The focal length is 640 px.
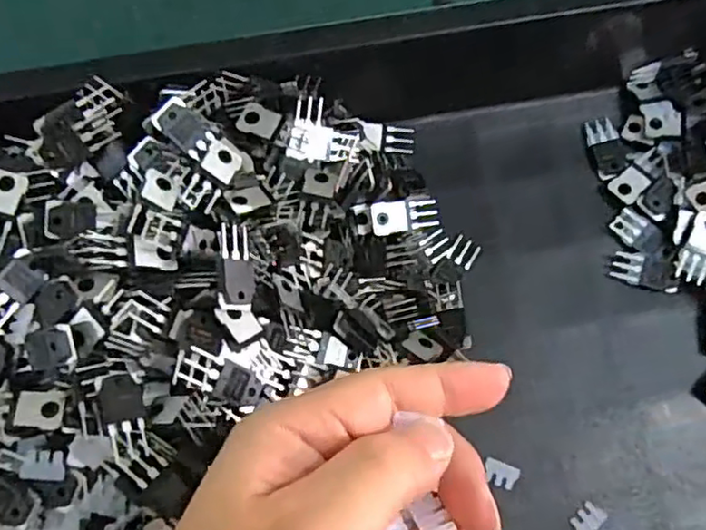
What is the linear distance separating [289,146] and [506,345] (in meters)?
0.14

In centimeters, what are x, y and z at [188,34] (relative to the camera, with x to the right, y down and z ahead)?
(-9.8, -13.6, 37.7)

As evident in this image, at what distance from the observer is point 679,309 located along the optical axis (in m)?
0.32

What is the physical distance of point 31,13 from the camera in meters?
0.36

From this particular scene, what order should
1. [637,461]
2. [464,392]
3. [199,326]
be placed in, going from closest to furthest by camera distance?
1. [464,392]
2. [199,326]
3. [637,461]

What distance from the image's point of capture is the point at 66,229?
25.8 centimetres

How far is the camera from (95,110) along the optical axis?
0.890 ft

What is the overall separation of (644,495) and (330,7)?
12.35 inches

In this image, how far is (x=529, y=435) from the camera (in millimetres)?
303

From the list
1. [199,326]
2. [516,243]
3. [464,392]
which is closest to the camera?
[464,392]

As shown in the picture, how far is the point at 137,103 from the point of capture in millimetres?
279

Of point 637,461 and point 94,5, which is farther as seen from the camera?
point 94,5

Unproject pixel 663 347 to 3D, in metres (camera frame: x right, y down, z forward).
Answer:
(0.153, 0.041, 0.314)

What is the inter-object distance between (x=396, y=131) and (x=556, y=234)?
0.330ft

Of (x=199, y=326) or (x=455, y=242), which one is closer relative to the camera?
(x=199, y=326)

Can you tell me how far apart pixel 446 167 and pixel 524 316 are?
0.288ft

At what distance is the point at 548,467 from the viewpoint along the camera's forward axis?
0.979ft

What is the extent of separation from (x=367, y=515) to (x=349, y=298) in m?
0.13

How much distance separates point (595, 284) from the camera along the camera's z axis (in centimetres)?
32.5

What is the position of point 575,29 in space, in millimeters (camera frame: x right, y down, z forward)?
(126, -134, 362)

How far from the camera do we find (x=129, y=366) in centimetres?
25.4

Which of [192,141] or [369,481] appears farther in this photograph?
[192,141]

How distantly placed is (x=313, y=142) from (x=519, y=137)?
0.12 m
